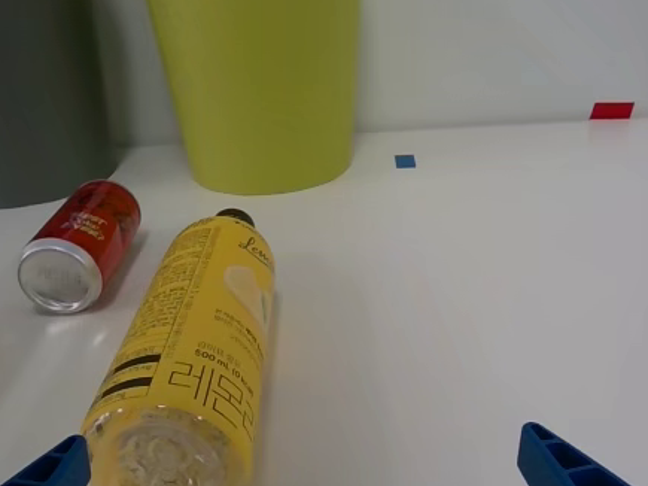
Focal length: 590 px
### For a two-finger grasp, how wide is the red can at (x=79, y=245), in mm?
52 mm

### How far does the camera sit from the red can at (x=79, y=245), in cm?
34.9 cm

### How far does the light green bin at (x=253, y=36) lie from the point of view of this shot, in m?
0.448 m

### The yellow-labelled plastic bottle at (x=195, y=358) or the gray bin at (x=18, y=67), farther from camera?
the gray bin

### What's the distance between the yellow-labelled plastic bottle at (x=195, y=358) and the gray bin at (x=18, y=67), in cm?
39.2 cm

